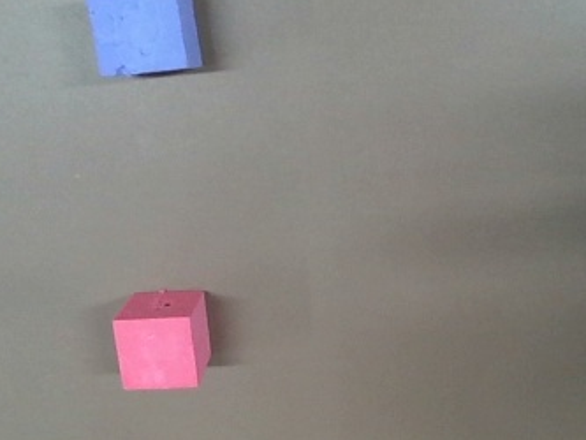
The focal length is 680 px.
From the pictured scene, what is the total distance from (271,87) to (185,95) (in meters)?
0.067

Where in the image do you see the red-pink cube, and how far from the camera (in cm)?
(162, 342), 52.0 cm

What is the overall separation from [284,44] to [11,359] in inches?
13.96

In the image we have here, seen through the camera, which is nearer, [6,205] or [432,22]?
[432,22]

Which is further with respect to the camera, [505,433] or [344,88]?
[505,433]

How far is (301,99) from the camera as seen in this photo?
529 millimetres

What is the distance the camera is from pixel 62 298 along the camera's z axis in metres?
0.577

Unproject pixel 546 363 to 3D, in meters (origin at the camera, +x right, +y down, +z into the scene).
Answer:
(0.216, 0.122, 0.568)

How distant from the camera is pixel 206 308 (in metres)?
0.572

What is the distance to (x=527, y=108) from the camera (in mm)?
521

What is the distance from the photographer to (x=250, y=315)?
57.2cm

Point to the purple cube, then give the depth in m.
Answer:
(145, 29), 0.467 m

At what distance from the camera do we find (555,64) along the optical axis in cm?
51.3

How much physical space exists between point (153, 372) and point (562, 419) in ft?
1.150

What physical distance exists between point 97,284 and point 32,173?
0.103 meters

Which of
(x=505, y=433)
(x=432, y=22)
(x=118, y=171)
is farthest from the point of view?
(x=505, y=433)

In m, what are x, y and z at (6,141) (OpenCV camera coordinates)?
(-0.227, -0.062, 0.549)

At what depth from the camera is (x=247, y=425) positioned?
59.5 centimetres

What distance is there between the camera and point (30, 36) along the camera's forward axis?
1.735ft
